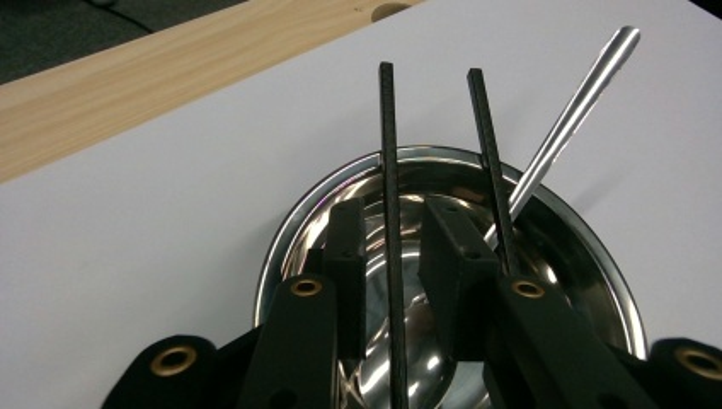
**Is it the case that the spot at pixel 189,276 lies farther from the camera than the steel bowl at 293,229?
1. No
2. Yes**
2

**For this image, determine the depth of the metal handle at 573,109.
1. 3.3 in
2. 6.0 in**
2

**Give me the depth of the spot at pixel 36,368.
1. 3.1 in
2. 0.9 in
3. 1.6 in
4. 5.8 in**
4

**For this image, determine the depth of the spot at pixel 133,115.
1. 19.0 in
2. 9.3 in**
2

